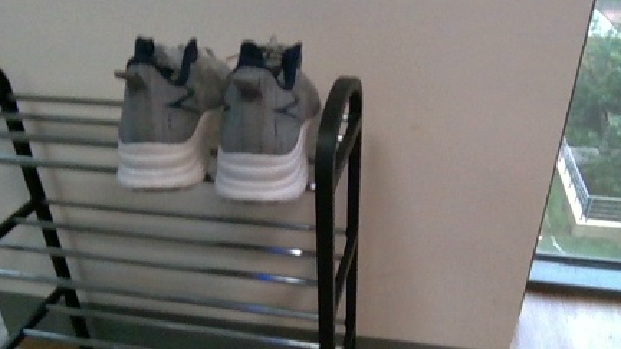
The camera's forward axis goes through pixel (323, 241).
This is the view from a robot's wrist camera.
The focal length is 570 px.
Q1. Assuming the axes x right, y down, z forward, what is the location of the grey sneaker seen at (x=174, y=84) in millimetres relative to the camera?
A1. (-142, -150, 544)

Q2. What is the 3D position of the white sole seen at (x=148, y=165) relative to the camera, given as x, y, z in millimetres with axes x right, y down, z forward?
A2. (-171, -73, 558)

